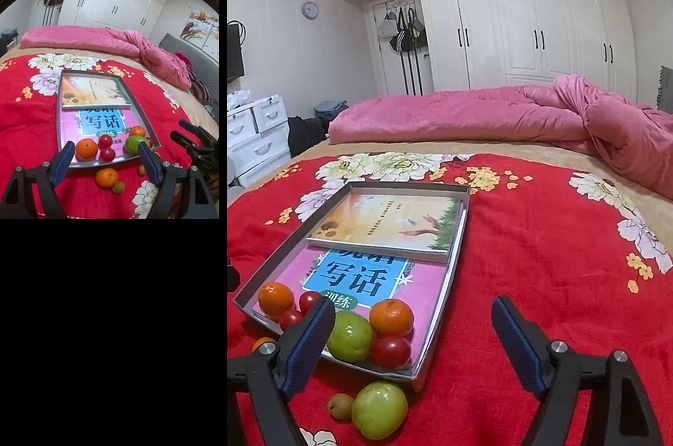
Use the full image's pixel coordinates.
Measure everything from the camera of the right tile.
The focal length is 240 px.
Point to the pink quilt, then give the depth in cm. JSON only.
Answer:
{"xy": [495, 119], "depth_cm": 65.8}

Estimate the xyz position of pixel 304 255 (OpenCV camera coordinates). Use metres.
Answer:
(-0.199, 0.043, 0.280)

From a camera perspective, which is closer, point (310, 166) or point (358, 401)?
point (358, 401)

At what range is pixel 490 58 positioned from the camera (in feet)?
6.686

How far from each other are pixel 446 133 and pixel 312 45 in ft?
7.377

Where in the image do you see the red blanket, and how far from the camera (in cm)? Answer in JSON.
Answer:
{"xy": [553, 258], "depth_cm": 26.0}

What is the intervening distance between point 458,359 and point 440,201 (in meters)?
0.249

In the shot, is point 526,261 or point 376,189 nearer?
point 526,261

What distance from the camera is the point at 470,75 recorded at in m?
2.202

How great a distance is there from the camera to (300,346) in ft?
0.200

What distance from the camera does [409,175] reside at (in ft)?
1.508

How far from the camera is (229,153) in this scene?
866 millimetres

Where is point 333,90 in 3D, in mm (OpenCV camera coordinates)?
(-1230, -1512, 2098)

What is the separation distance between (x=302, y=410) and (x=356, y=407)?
0.218 ft

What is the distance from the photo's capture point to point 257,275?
0.208 metres

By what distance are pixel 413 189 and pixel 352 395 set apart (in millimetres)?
321

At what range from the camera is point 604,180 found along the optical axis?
1.384 ft

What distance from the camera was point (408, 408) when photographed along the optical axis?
132 mm

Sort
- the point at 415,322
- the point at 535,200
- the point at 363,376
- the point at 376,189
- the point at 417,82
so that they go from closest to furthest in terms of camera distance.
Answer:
1. the point at 363,376
2. the point at 415,322
3. the point at 535,200
4. the point at 376,189
5. the point at 417,82
